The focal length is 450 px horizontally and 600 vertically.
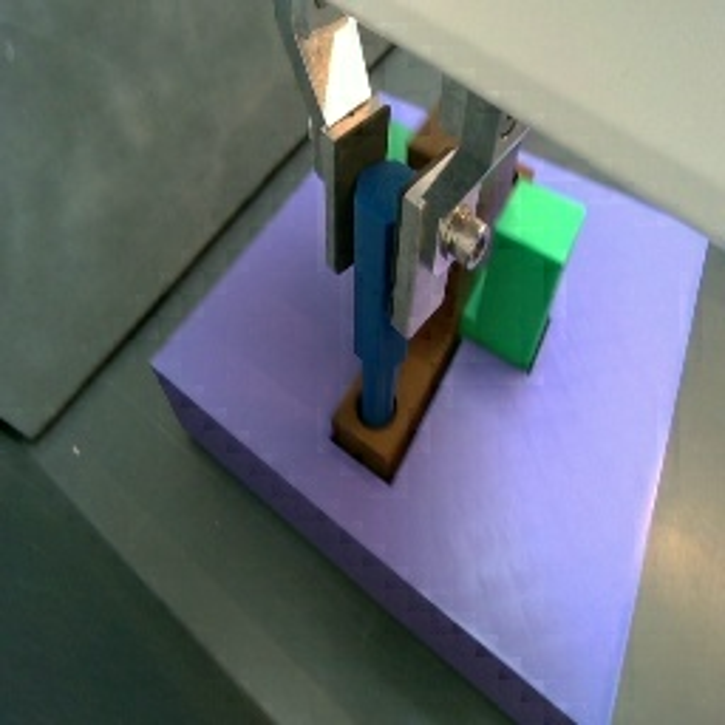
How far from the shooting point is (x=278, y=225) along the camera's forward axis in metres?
0.275

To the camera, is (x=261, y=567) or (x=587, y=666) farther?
(x=261, y=567)

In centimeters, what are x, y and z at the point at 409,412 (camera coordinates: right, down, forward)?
(2.5, 1.6, 19.9)

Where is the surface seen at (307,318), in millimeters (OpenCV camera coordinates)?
(-25, -19, 240)

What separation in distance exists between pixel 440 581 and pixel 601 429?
0.095 metres

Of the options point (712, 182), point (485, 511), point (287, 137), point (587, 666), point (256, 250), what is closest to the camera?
point (712, 182)

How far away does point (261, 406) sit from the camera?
0.215m

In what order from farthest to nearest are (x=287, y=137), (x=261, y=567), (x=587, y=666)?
(x=287, y=137)
(x=261, y=567)
(x=587, y=666)

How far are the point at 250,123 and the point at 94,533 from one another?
0.260 metres

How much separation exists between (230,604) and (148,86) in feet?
0.899

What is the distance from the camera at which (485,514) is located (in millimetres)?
187

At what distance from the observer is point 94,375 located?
296 millimetres

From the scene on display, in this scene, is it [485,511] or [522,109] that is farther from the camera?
[485,511]

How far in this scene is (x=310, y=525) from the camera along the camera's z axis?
215 millimetres

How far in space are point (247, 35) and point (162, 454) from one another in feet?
0.883

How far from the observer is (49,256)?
27.8 centimetres

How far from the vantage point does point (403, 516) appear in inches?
7.39

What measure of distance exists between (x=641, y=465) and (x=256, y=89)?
344mm

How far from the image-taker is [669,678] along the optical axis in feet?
0.667

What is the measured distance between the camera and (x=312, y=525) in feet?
0.694

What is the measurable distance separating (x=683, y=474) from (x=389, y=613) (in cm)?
17.7

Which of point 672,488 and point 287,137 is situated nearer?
point 672,488

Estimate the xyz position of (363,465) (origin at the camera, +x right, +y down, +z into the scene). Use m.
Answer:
(0.005, 0.034, 0.201)
